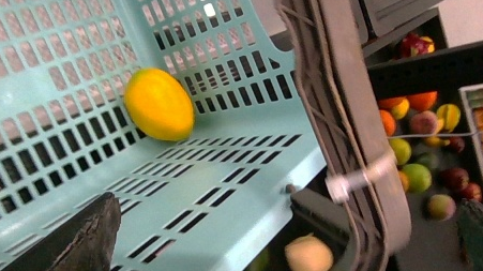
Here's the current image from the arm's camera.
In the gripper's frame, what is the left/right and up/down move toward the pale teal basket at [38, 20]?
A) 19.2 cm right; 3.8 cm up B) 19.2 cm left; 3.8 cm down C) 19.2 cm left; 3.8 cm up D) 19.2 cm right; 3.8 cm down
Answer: B
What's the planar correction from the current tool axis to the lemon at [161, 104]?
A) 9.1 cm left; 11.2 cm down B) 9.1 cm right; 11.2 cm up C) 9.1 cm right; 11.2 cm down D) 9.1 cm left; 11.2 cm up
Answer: A
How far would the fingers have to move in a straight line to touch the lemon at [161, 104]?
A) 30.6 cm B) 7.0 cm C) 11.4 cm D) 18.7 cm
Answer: A
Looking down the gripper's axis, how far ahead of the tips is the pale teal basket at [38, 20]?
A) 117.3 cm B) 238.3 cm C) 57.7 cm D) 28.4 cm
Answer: D
